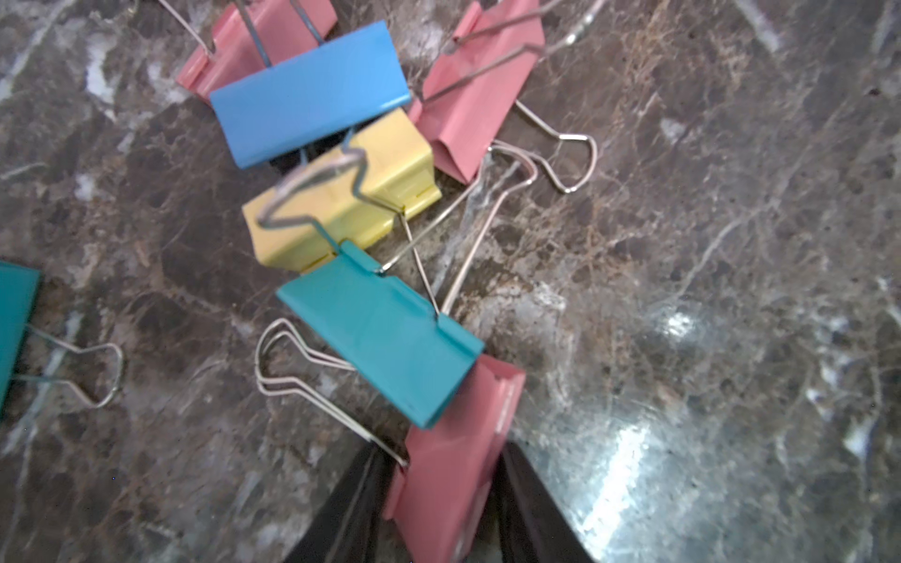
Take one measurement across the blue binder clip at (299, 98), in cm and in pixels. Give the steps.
Real size: about 4.9 cm
Edge pixels: (222, 129), (398, 60)
Size in the image = sqrt((398 - 222)^2 + (129 - 60)^2) = 189 px
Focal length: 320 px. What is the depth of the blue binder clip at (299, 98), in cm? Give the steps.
Distance from the camera = focal length * real size / size in the image = 320 * 4.9 / 189 = 8.3 cm
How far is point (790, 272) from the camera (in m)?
0.10
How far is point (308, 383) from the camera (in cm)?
9.9
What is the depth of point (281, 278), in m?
0.10
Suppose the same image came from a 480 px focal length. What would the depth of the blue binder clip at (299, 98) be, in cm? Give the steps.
Distance from the camera = focal length * real size / size in the image = 480 * 4.9 / 189 = 12.4 cm
